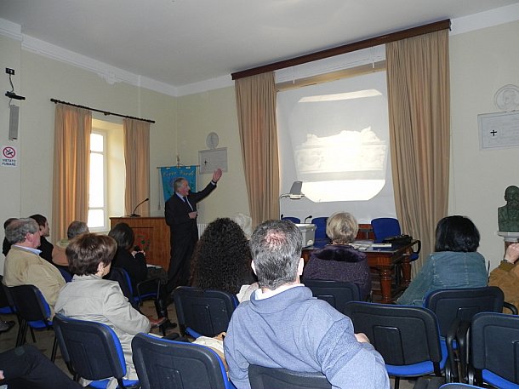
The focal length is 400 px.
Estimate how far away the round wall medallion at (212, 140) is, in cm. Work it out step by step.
Edge pixels: (212, 131), (212, 149)
Physical size ≈ 33.4 cm
Size in the image = 149 - 131 = 18 px
Depth = focal length * physical size / size in the image = 400 * 33.4 / 18 = 742.2 cm
